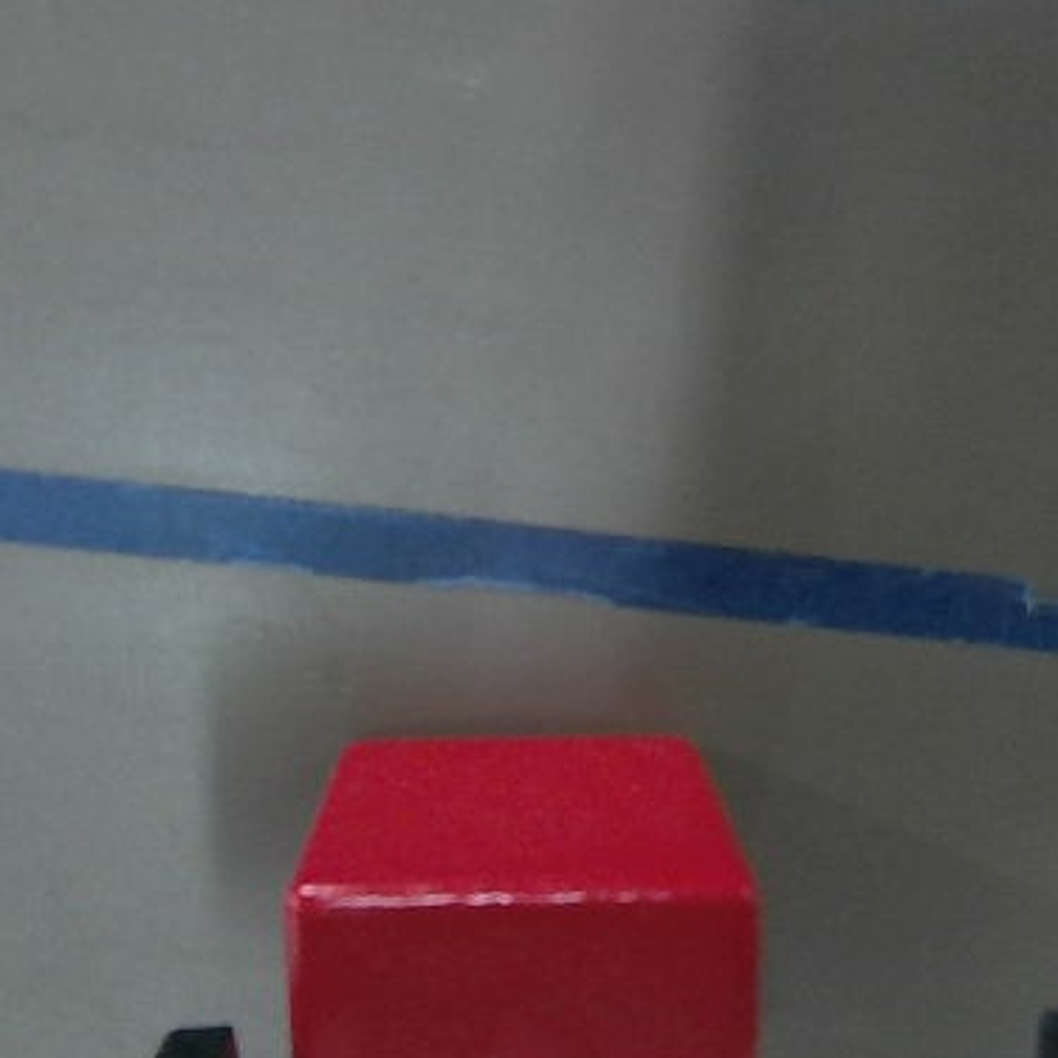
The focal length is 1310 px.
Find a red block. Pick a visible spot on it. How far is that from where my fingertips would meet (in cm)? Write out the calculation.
Where the fingertips would meet: at (628, 1050), depth ≈ 16.0 cm
Red block: at (523, 915), depth ≈ 13.5 cm
Forward = object depth − fingertip depth = 13.5 − 16.0 = -2.5 cm
Right of the fingertips ≈ -1.3 cm
Down from the fingertips ≈ -2.3 cm
Total distance = √(forward² + right² + down²) = √((-2.5)² + (-1.3)² + (-2.3)²) = 3.6 cm
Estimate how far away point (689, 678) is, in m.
0.183
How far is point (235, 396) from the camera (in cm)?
17.5
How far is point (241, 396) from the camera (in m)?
0.175
